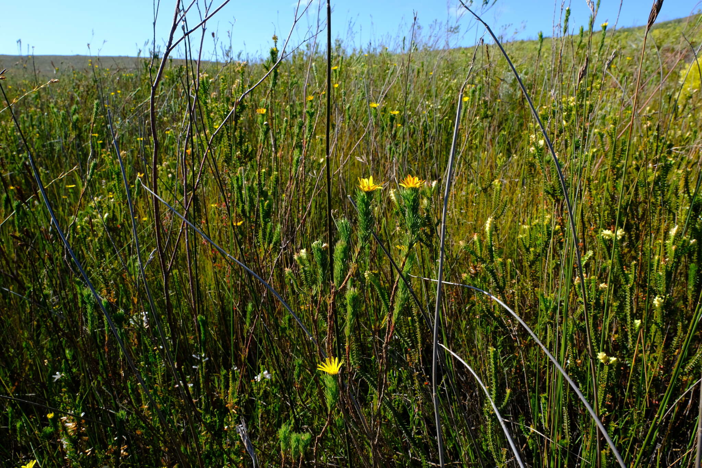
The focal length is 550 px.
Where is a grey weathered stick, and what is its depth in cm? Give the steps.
Location: (241, 265)
Opposite edges: (140, 179), (326, 356)
Size in pixels = √((326 - 140)² + (356 - 179)²) = 257 px
True size ≈ 35.0 cm
Depth = focal length · true size / size in pixels = 550 · 35.0 / 257 = 74.9 cm
